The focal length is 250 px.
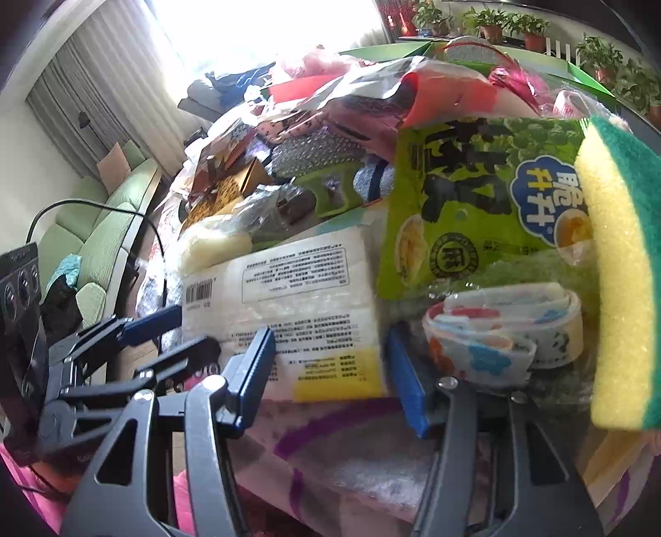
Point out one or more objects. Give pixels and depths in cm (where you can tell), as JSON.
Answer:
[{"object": "green snack bag", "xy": [475, 207], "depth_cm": 9.0}, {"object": "rolled printed band", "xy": [504, 335]}, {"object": "yellow-and-green sponge", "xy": [620, 269]}]

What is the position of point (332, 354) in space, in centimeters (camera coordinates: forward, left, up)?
(10.9, 0.0, -3.8)

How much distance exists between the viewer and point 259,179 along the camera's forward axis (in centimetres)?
17.4

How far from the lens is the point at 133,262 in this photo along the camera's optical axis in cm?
136.5

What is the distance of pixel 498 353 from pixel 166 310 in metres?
0.196

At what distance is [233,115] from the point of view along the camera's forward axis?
3.641 ft

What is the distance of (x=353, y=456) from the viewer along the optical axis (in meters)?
0.101

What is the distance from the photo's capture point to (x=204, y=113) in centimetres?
135.0

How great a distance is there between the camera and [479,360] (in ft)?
0.229

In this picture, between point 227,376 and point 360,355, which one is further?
point 360,355

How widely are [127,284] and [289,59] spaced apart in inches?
69.01

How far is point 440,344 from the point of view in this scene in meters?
0.082

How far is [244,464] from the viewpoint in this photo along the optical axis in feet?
0.559

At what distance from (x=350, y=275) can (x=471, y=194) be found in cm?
6.6

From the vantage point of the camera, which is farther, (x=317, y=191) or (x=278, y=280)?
(x=317, y=191)

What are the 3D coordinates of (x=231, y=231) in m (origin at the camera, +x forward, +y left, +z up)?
(0.159, 0.068, 0.025)

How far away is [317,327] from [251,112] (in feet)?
0.689

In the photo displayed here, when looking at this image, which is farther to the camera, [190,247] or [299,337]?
[190,247]
